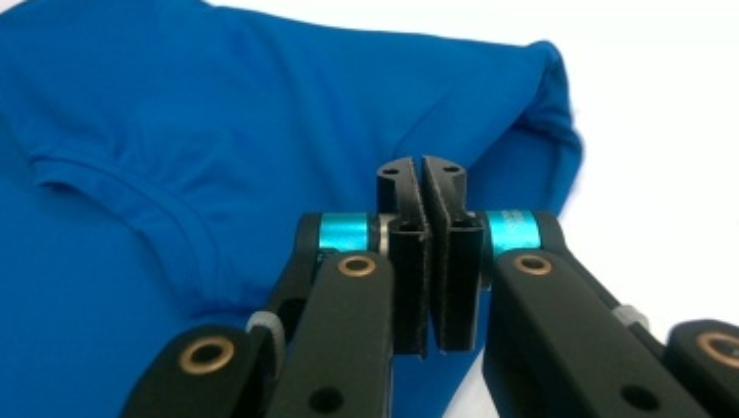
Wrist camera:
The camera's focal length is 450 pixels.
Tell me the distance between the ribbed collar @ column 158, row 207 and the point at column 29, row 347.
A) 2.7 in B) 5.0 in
A
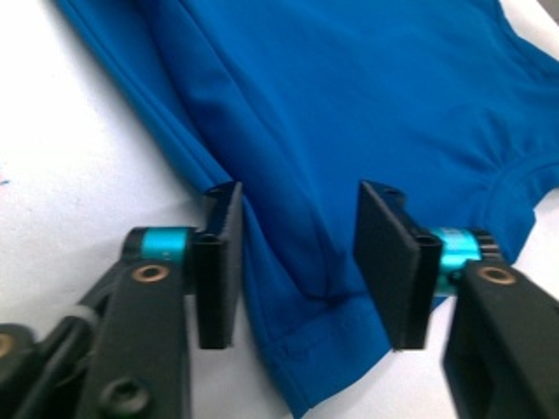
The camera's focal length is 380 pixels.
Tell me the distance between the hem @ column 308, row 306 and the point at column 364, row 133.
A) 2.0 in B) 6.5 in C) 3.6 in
C
